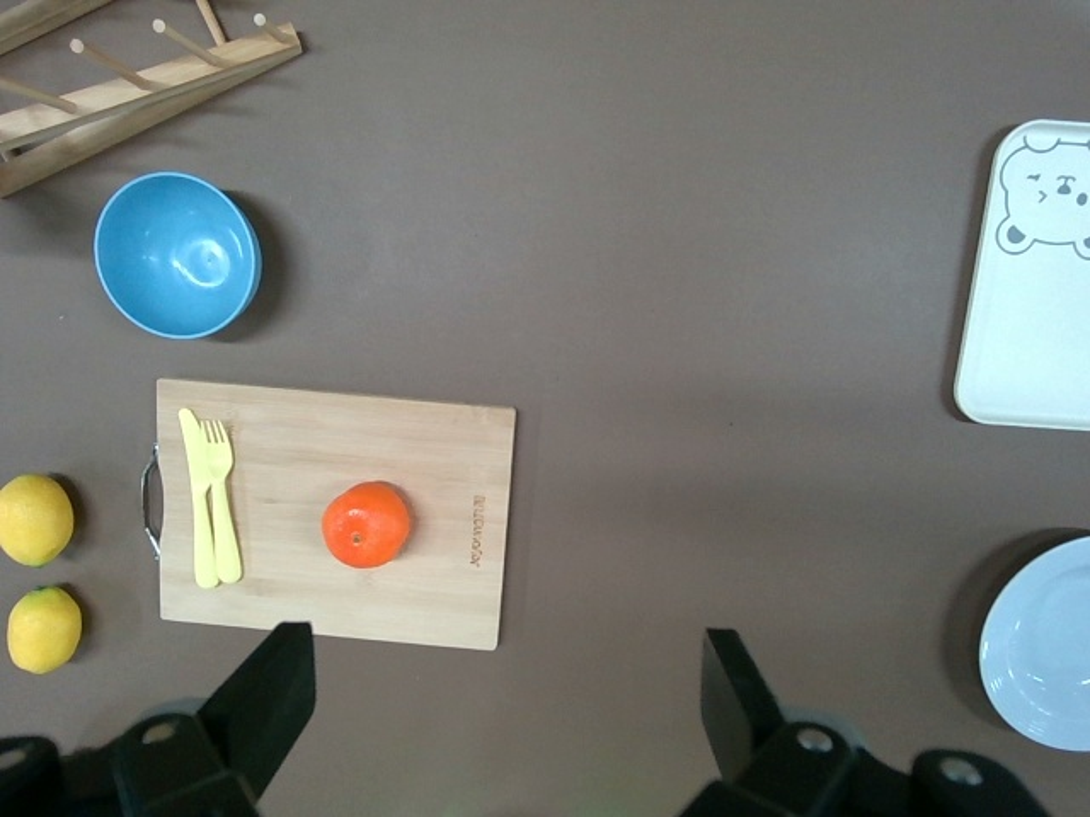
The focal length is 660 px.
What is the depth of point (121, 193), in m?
0.54
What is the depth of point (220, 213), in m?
0.56
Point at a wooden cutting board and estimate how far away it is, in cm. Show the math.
Location: (341, 433)
Endpoints: (164, 501), (507, 530)
Apparent size = sqrt((507 - 164)**2 + (530 - 501)**2) = 344 px
Physical size ~ 32.3 cm
Distance from the camera = focal length * physical size / apparent size = 660 * 32.3 / 344 = 62.0 cm
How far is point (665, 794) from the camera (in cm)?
67.7
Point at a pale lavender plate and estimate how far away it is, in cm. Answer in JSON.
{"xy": [1048, 647], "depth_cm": 64.2}
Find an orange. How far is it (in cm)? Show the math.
Location: (367, 526)
Endpoints: (327, 546), (409, 505)
Apparent size = sqrt((409 - 327)**2 + (546 - 505)**2) = 92 px
Physical size ~ 7.7 cm
Distance from the camera = focal length * physical size / apparent size = 660 * 7.7 / 92 = 55.2 cm
